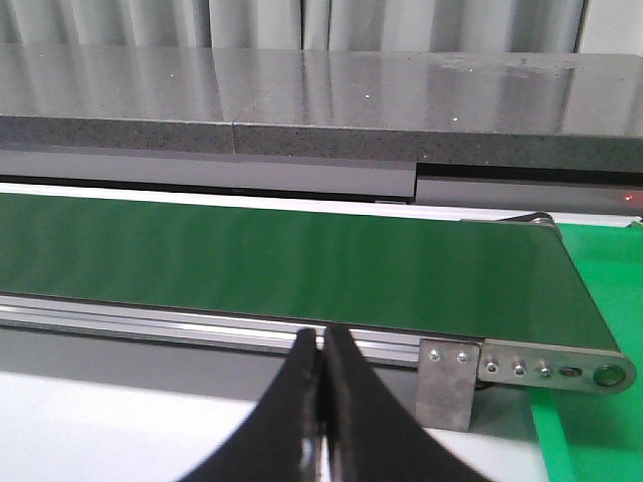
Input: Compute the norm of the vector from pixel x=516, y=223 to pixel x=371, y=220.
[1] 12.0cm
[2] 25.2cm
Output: [1]
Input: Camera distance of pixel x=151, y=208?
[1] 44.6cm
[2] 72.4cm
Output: [1]
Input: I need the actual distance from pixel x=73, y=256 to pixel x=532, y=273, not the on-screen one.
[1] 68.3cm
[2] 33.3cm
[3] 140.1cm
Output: [2]
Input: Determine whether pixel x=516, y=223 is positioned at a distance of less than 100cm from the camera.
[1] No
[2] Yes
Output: [2]
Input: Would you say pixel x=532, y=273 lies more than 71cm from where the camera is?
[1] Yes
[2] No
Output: [2]
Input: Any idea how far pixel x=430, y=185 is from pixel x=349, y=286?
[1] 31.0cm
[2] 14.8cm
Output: [1]
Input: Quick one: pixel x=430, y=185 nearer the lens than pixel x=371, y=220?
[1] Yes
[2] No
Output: [2]
